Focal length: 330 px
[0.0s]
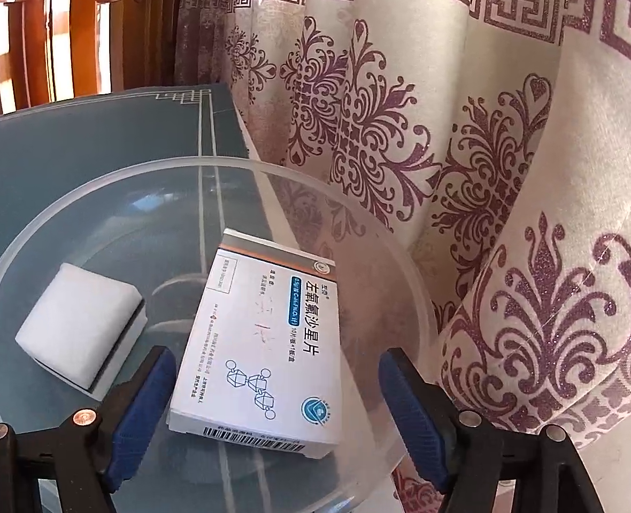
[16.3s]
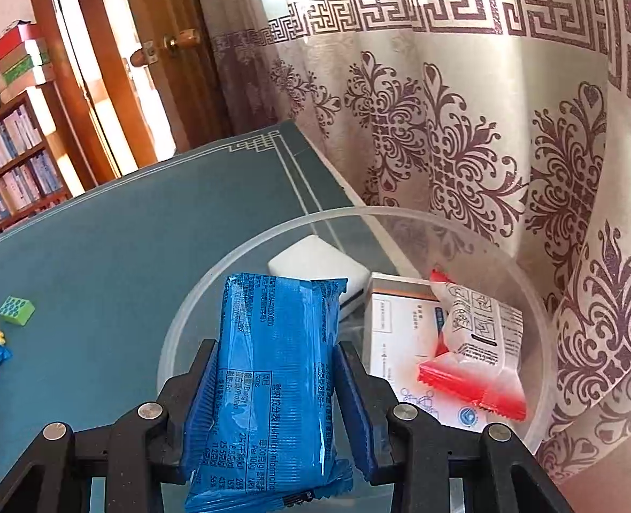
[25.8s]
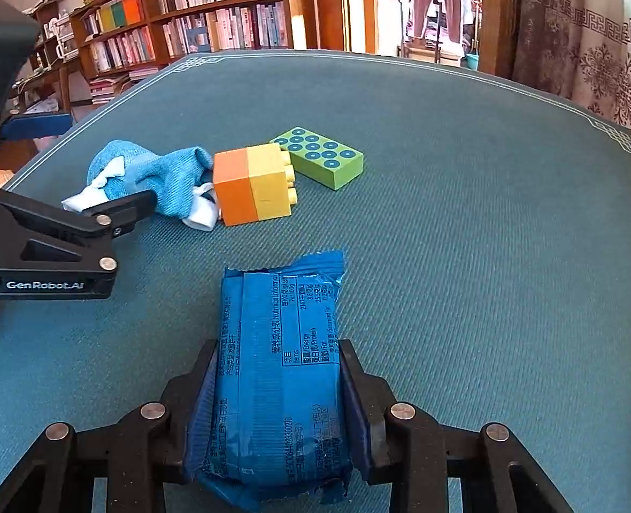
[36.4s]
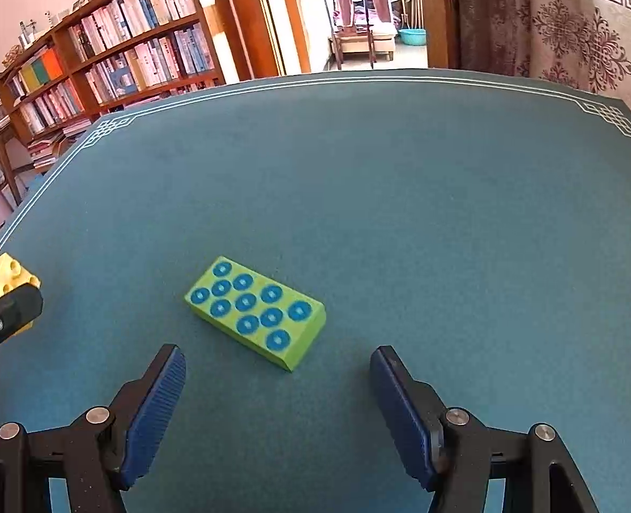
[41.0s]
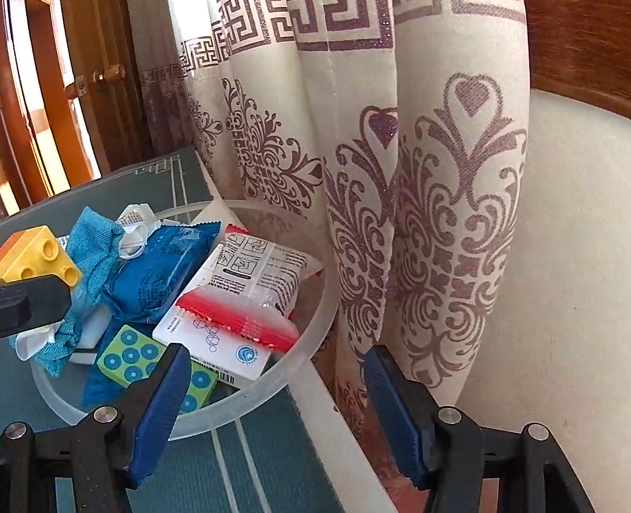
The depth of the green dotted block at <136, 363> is 0.14 m.
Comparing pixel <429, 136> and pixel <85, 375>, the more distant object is pixel <85, 375>.
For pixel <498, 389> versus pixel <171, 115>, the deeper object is pixel <171, 115>.
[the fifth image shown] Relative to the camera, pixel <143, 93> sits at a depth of 0.88 m.
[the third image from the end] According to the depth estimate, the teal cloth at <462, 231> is 0.17 m from the camera.
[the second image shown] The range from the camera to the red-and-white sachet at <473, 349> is 0.12 m.
